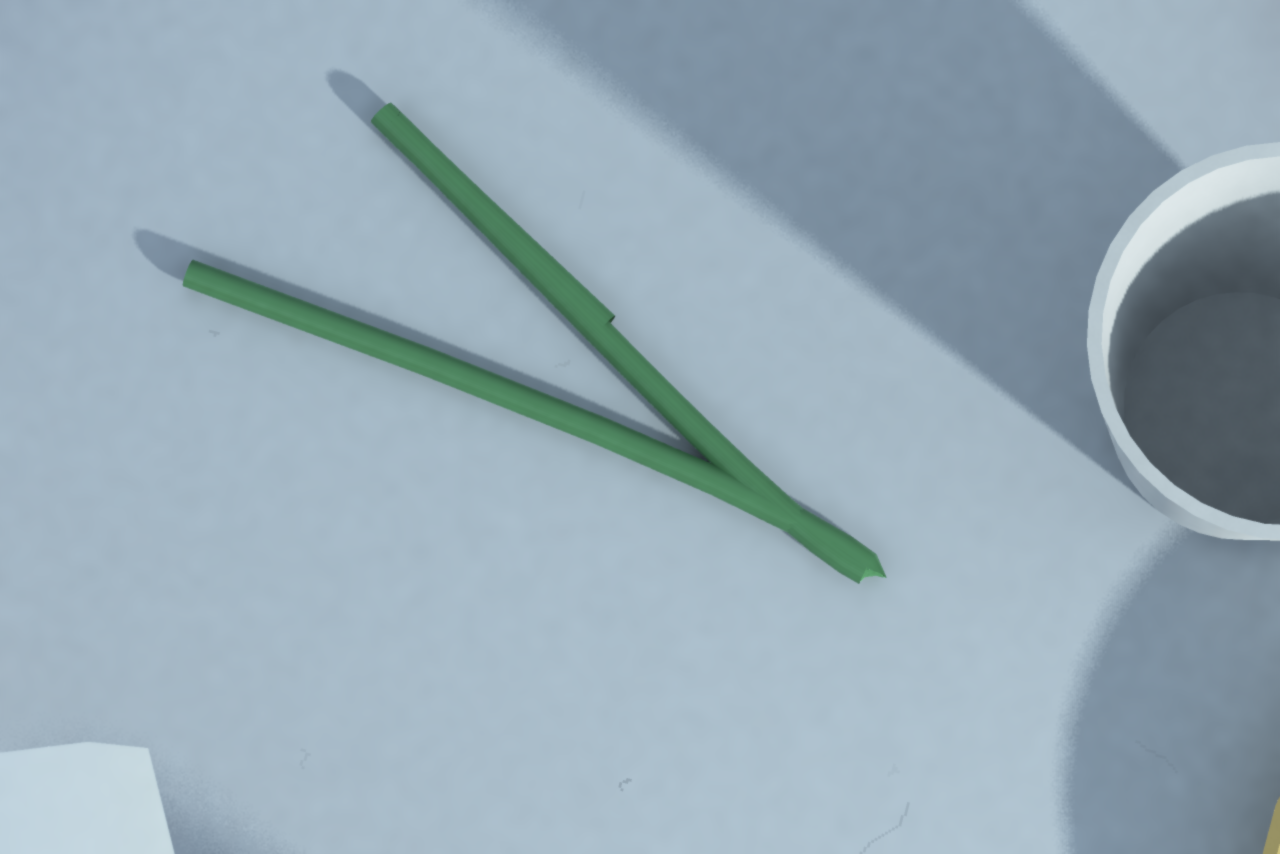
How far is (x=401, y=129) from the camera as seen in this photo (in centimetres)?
115.7

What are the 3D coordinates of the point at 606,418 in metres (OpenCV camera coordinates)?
(-0.007, -0.002, 1.148)

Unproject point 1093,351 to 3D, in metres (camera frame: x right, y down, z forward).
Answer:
(0.092, -0.015, 1.063)

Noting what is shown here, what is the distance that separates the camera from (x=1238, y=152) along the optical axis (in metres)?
1.070

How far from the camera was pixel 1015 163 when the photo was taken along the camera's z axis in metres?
1.162

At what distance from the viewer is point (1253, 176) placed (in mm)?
1080

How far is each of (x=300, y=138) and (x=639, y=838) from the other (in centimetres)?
17.3

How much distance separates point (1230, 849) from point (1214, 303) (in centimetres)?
12.0

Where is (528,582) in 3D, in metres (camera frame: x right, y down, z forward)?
(-0.024, 0.034, 1.147)

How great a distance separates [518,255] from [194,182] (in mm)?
75

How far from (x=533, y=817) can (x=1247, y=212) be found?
20.3cm

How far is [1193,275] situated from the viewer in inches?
44.63

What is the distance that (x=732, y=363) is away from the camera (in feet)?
3.789

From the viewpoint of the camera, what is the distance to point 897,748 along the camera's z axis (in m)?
1.141

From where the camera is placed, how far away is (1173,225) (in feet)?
3.575

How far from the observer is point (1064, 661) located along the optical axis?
3.755ft

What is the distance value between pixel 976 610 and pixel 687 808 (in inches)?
3.03
